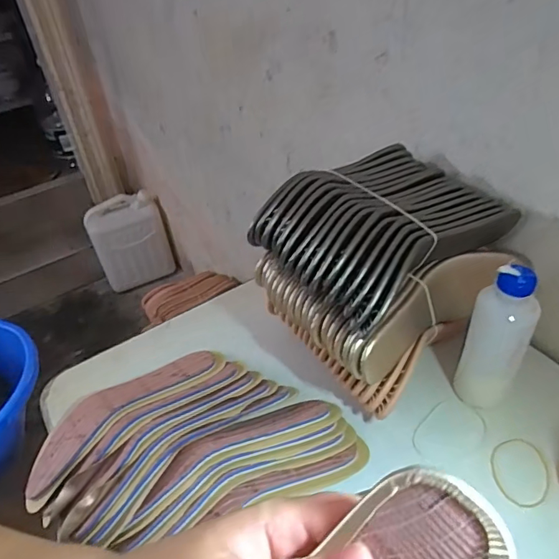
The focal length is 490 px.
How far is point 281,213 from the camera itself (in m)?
0.47

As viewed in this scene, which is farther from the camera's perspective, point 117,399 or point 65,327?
point 65,327

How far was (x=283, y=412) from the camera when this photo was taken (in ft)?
1.74

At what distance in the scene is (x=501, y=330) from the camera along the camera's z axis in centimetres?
46.4

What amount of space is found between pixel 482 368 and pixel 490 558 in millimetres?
362

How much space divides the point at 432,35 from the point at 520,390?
0.40 metres

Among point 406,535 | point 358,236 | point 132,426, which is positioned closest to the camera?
point 406,535

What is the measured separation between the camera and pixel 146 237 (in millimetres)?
1825

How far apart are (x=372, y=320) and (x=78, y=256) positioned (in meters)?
1.73

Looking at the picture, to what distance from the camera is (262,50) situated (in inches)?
32.34

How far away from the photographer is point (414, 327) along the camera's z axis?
514mm

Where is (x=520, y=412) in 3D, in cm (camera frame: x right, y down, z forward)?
(25.6, 14.1, 51.5)

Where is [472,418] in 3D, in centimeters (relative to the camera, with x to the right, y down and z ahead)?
(20.8, 14.9, 52.1)

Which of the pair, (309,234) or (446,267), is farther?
(446,267)

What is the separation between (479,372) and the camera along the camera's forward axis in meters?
0.51

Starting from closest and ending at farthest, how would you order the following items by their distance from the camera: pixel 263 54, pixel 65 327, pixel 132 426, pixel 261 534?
pixel 261 534
pixel 132 426
pixel 263 54
pixel 65 327

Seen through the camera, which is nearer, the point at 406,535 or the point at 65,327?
the point at 406,535

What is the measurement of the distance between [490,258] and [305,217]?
0.700 feet

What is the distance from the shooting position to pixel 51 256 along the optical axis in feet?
6.14

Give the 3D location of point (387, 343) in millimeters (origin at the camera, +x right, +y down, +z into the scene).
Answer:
(111, 66, 498)

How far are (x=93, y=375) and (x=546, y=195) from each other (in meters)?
0.56

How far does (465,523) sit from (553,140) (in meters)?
0.41

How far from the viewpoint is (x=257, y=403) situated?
522 millimetres
